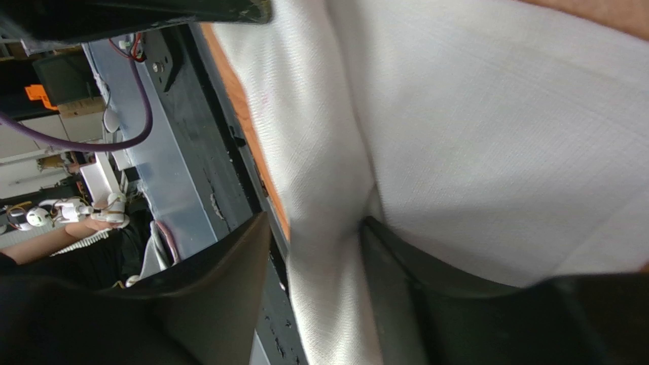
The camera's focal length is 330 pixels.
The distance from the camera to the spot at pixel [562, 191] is 8.9 centimeters.
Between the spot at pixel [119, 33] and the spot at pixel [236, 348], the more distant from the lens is the spot at pixel [119, 33].
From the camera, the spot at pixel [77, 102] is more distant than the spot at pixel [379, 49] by 296.7 centimeters.
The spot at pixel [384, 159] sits 13.7 centimeters from the camera.
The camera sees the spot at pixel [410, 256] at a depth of 9.1 centimeters.
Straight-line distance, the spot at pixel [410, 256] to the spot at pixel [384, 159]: 5.5 centimeters.
